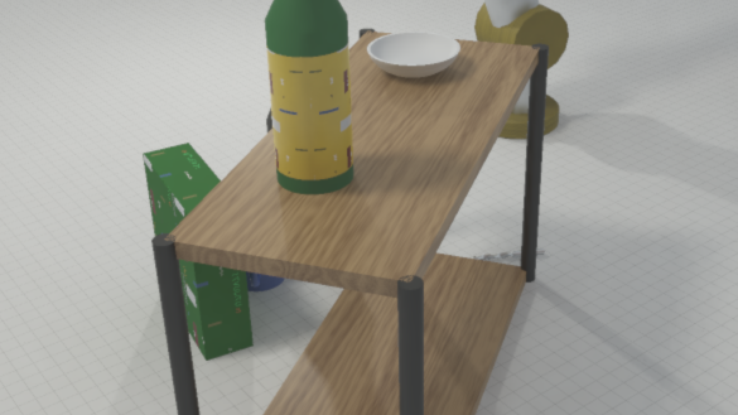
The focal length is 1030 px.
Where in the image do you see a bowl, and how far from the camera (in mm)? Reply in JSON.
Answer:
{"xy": [414, 53], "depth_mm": 1175}

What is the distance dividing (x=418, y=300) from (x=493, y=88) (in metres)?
0.382

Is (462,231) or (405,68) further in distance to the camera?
(462,231)

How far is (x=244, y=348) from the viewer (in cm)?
124.2

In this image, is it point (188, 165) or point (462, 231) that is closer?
point (188, 165)

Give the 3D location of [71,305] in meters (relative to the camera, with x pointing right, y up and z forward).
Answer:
(-0.385, -0.127, 1.331)

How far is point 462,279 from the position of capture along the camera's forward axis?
1.331 meters

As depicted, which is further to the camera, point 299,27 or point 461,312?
point 461,312

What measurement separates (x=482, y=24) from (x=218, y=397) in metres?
0.815

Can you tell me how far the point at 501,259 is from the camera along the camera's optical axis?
1.400 metres

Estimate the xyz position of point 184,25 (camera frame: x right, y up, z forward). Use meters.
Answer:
(-0.403, 0.397, 2.243)

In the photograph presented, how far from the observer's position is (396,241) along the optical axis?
0.837 meters

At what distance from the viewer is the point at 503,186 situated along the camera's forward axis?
1.576 m

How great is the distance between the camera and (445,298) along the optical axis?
129.5 centimetres

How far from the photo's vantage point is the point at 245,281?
1.200 metres

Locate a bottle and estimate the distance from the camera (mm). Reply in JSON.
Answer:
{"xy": [309, 76], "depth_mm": 852}

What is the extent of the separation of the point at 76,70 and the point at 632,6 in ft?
3.904

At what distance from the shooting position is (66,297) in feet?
4.425

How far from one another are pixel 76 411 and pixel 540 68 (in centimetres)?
65.6
